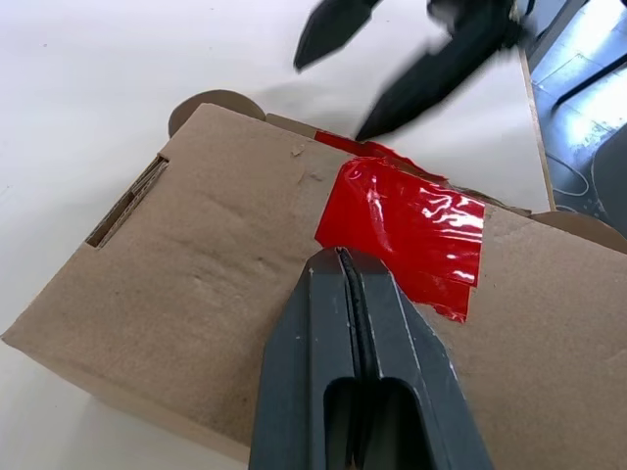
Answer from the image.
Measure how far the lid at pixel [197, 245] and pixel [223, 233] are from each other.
Approx. 0.8 cm

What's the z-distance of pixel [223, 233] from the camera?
Approx. 10.5 cm

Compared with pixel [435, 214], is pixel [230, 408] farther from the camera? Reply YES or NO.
NO

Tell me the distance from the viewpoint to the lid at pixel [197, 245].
Approx. 10.2 cm

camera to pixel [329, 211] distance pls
Approx. 11.2 cm

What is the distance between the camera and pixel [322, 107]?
Approx. 22.5 cm

